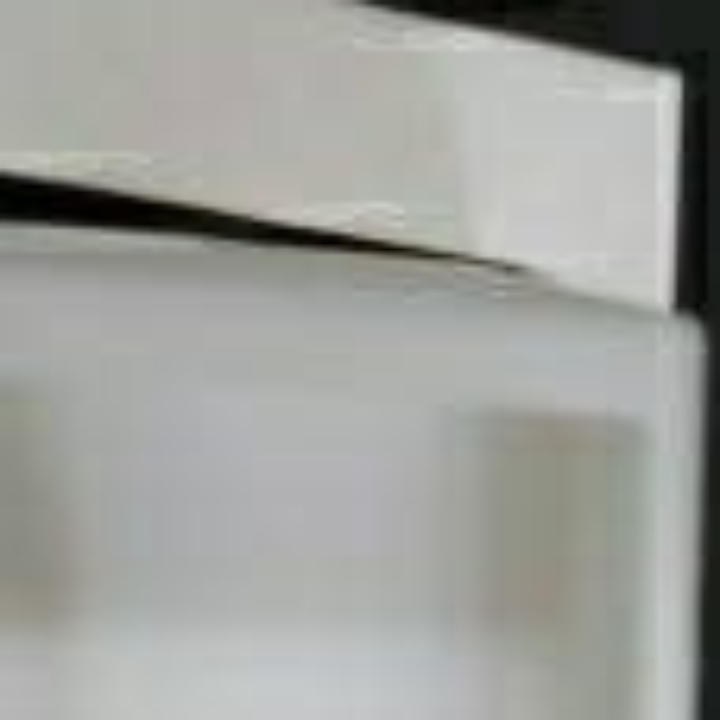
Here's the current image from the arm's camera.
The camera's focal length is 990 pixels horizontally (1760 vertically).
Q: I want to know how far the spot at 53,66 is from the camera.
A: 153 mm
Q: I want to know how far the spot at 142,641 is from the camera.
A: 184 mm
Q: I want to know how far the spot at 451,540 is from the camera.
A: 184 mm
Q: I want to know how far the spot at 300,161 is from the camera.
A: 155 mm
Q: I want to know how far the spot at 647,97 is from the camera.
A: 158 mm
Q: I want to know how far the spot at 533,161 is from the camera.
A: 157 mm
